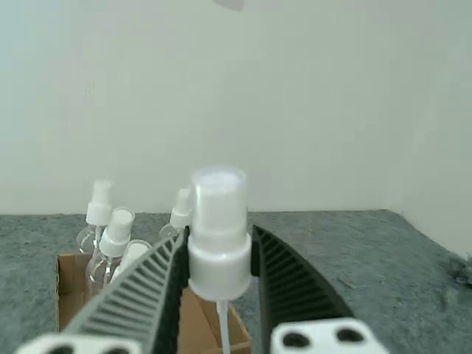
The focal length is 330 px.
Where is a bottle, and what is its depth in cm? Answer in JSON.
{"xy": [99, 209], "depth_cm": 30.8}
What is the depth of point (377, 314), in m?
0.46
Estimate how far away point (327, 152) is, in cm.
68.3
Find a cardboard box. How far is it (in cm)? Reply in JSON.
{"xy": [199, 335], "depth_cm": 36.0}
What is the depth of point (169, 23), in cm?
46.3
